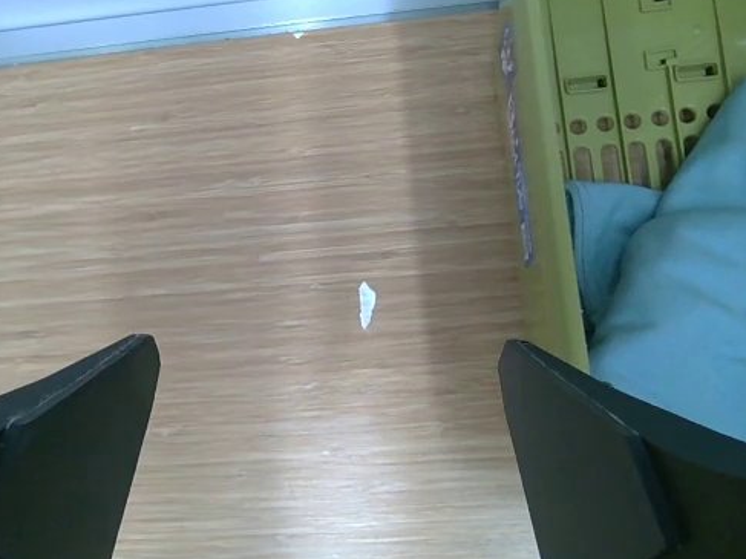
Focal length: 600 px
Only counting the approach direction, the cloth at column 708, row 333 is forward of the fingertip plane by 7.3 cm.
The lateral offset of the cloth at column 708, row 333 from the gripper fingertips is 17.1 cm to the right.
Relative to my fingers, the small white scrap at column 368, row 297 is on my right.
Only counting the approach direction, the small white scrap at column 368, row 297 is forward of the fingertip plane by 15.3 cm.
